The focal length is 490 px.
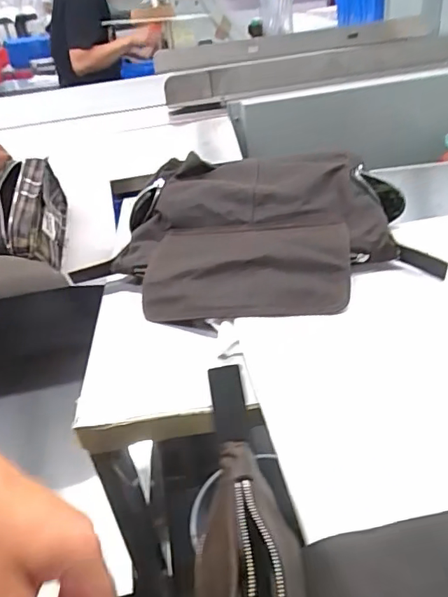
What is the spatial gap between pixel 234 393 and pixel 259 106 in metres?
0.785

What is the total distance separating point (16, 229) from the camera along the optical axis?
0.745 metres

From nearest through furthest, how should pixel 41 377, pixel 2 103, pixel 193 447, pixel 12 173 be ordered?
pixel 12 173, pixel 41 377, pixel 193 447, pixel 2 103

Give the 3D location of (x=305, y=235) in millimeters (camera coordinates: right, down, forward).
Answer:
(91, -70, 547)

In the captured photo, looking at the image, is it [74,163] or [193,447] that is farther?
[193,447]

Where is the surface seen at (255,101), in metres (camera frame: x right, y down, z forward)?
(0.069, -0.431, 1.074)

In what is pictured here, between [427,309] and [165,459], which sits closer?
[427,309]

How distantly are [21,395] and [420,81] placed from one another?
1.018 m

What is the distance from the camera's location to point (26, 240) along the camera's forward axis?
2.414 ft

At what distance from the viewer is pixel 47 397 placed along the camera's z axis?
855 millimetres

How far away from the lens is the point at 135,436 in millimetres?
435

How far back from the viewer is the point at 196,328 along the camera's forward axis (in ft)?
1.676

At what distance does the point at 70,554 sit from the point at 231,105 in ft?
3.164

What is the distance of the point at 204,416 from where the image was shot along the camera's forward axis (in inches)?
16.87

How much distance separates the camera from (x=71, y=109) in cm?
136.3

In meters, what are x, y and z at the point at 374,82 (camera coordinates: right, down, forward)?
(0.331, -0.474, 1.074)

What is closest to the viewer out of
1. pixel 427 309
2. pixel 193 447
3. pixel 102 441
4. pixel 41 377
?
pixel 102 441

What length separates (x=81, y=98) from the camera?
132.2 centimetres

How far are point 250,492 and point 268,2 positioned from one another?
222.0 cm

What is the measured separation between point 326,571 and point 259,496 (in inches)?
2.21

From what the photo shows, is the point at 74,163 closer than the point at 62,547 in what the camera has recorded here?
No

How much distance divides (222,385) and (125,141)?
766mm

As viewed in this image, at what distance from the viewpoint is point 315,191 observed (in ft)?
1.949
